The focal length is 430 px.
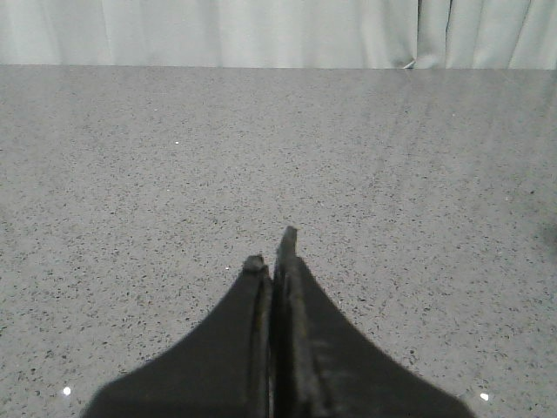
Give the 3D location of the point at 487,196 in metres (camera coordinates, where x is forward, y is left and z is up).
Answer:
(0.440, -0.214, -0.007)

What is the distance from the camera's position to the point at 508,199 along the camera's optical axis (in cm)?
43.5

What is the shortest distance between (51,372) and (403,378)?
270 millimetres

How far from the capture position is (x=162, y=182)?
445mm

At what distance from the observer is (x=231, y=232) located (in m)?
0.38

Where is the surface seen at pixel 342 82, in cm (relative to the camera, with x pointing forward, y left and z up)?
(70.3, -10.4, 17.6)

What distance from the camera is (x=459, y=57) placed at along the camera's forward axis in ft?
2.52

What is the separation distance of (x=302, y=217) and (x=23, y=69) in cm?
58.1

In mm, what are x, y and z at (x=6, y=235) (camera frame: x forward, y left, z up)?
(370, 234, -39)

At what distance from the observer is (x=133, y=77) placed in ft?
2.27

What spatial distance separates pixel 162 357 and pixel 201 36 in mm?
719

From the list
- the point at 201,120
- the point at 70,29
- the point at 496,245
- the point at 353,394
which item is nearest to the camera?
the point at 353,394

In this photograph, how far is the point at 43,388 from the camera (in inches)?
10.13

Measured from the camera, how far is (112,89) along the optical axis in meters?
0.65

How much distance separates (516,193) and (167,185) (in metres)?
0.36

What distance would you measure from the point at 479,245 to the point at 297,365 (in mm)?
349

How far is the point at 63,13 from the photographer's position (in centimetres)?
68.9

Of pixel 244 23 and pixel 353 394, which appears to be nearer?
pixel 353 394

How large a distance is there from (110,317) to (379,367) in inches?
10.85

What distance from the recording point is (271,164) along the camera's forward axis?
48.1cm

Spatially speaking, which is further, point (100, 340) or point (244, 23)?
point (244, 23)

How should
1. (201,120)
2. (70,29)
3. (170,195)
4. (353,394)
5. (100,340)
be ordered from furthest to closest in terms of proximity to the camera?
(70,29) → (201,120) → (170,195) → (100,340) → (353,394)

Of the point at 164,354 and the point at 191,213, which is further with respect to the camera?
the point at 191,213
